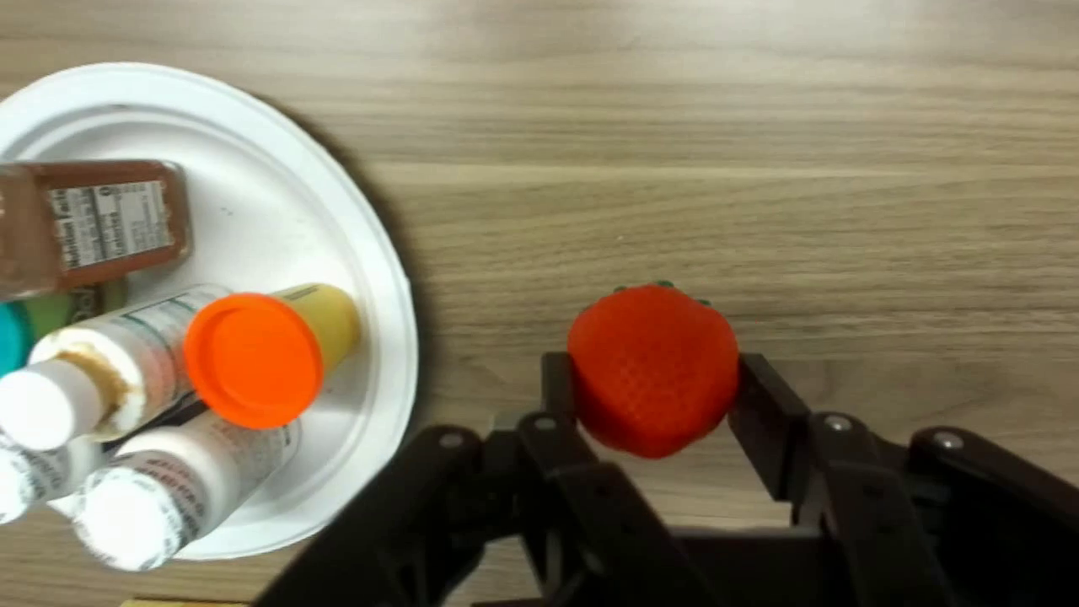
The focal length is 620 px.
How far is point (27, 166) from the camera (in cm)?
19.6
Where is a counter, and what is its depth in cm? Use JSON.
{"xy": [801, 211], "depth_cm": 24.7}
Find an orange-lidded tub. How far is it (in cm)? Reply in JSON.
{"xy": [253, 359], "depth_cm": 22.7}
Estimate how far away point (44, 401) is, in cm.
19.0
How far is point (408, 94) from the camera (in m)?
0.25
